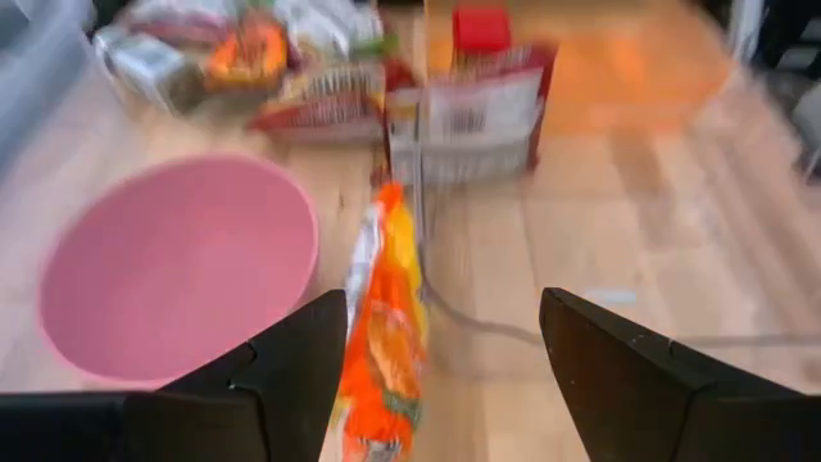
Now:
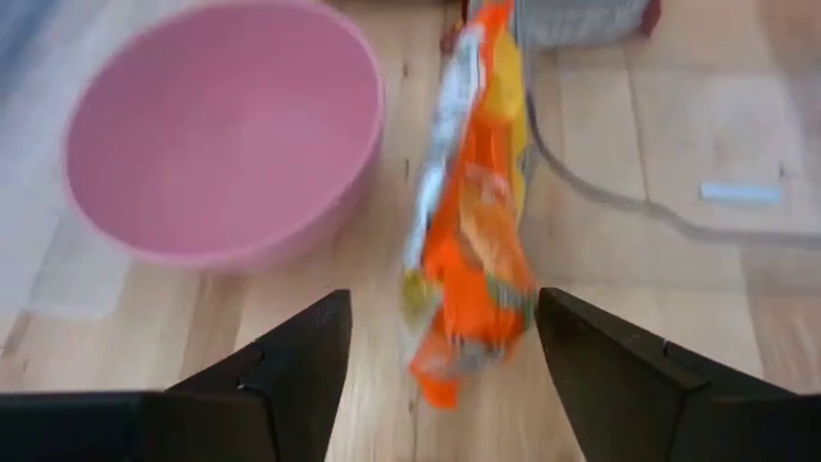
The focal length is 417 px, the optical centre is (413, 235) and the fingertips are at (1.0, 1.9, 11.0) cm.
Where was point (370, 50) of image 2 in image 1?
[309, 200]
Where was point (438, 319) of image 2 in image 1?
[347, 425]
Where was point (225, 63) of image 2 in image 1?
[189, 206]
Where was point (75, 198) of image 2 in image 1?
[43, 325]
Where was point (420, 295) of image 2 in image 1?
[338, 406]
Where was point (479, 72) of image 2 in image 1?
[379, 236]
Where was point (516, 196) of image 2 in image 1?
[416, 322]
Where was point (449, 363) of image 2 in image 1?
[365, 458]
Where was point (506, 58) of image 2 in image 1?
[401, 223]
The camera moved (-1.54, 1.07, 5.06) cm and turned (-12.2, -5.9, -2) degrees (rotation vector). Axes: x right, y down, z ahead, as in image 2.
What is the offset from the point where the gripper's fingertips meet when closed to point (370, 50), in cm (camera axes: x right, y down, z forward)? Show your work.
In image 1: (309, 200)
Lens distortion: small
Without the rotation = (309, 200) rotated by (12.2, 5.9, 2) degrees = (353, 106)
Parallax in y = 106 - 50 = 56 px
Pixels from centre = 106 - 235 = -129 px
Depth = (focal length · move down - pixels from centre · move ahead) / parallax = (417 · 1.07 - (-129) · 5.06) / 56 = (446.19 - (-652.74)) / 56 = 1098.93 / 56 = 19.6 cm
Right of the camera = (x - centre x) · depth / focal length = (370 - 413) · 19.6 / 417 = -2.0 cm
Down from the camera = (y - centre y) · depth / focal length = (50 - 235) · 19.6 / 417 = -8.7 cm
From the fingertips = (right, down, depth) - fingertips = (-2.0, -8.7, 19.6) - (1.0, 1.9, 11.0) = (-3.0, -10.6, 8.6) cm
Between the fingers? no
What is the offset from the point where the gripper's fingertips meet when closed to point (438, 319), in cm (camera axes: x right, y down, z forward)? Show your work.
In image 1: (347, 425)
Lens distortion: small
Without the rotation = (347, 425) rotated by (12.2, 5.9, 2) degrees = (389, 323)
Parallax in x = 389 - 438 = -49 px
Pixels from centre = 389 - 413 = -24 px
Depth = (focal length · move right - pixels from centre · move ahead) / parallax = (417 · (-1.54) - (-24) · 5.06) / (-49) = (-642.18 - (-121.44)) / (-49) = -520.74 / (-49) = 10.6 cm
Right of the camera = (x - centre x) · depth / focal length = (438 - 413) · 10.6 / 417 = 0.6 cm
Down from the camera = (y - centre y) · depth / focal length = (319 - 235) · 10.6 / 417 = 2.1 cm
From the fingertips = (right, down, depth) - fingertips = (0.6, 2.1, 10.6) - (1.0, 1.9, 11.0) = (-0.4, 0.2, -0.4) cm
Between the fingers? yes
